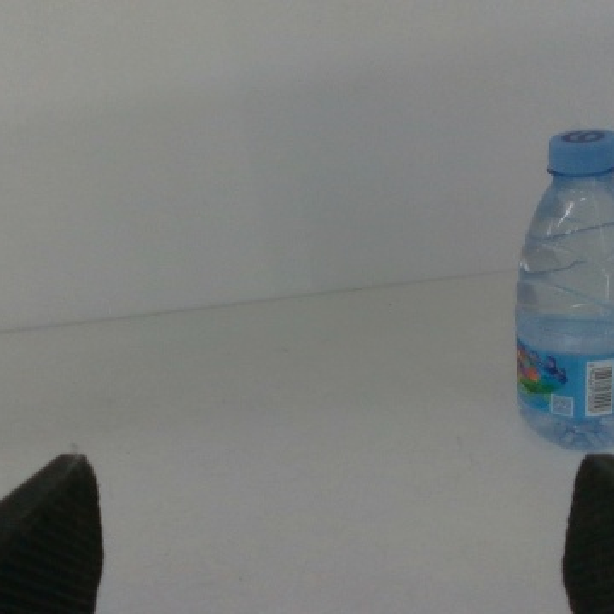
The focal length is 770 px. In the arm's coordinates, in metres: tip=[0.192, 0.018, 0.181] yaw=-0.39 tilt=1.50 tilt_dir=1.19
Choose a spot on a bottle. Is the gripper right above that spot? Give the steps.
Bottle: at (584, 301)
Spot straight below the gripper: below the image
Error right in the image ≈ 0.127 m
Error up in the image ≈ 0.252 m
Image right, in the arm's axes = (cos(yaw), sin(yaw)) = (cos(-0.39), sin(-0.39)) = (0.925, -0.380)
Image up, in the arm's axes = (-sin(yaw), cos(yaw)) = (0.380, 0.925)
Move = error right * image right + error up * image up = 0.127 * (0.925, -0.380) + 0.252 * (0.380, 0.925) = (0.213, 0.185) m
Target = tip + move = (0.192, 0.018) + (0.213, 0.185) = (0.405, 0.203) m
Length of the move = sqrt(0.213^2 + 0.185^2) = 0.282 m
Lined up (within 0.02 m)? 0.282 >= 0.02, so no
